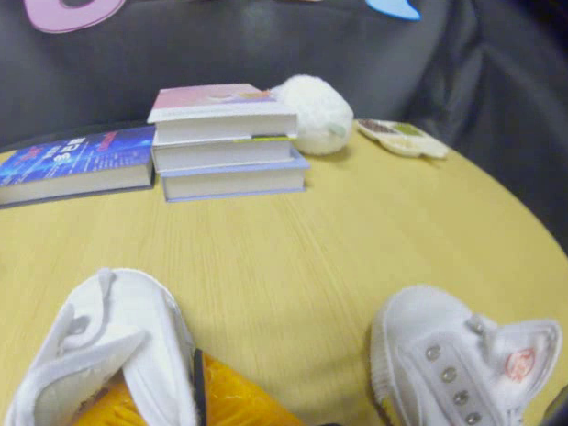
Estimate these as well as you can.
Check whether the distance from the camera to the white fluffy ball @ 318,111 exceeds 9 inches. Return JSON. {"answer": true}
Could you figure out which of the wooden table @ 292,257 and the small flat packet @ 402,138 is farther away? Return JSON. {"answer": "small flat packet"}
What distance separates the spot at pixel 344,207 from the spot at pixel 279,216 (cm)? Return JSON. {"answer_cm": 8.2}
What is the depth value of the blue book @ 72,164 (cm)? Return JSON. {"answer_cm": 32.6}
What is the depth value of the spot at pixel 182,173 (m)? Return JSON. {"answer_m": 0.323}
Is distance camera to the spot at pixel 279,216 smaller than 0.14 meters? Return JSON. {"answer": false}
